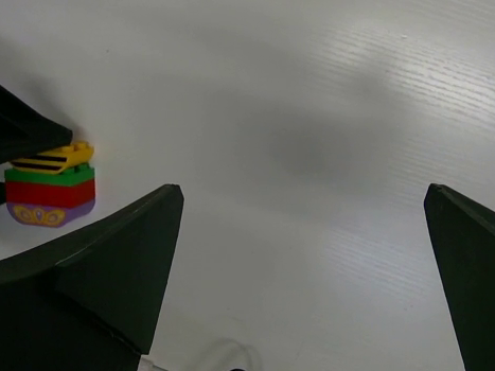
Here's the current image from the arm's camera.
- From the tips of the fingers, how far forward along the approach axis is the green brick at (75,175)? Report lengths in cm. Number only.
= 12.7
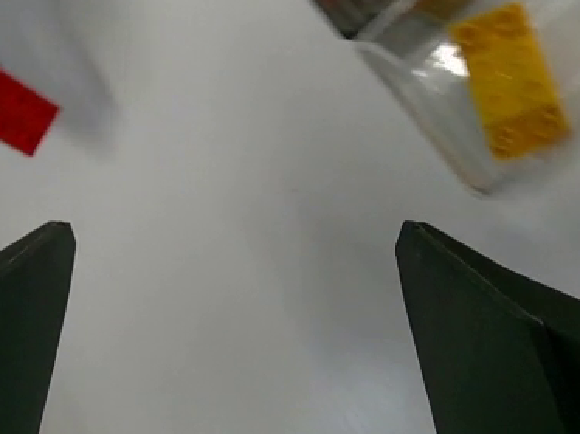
- From the tips of the fingers, how far forward along the approach axis is the yellow brick at (510,86)? Report lengths in cm. Number only.
= 10.4
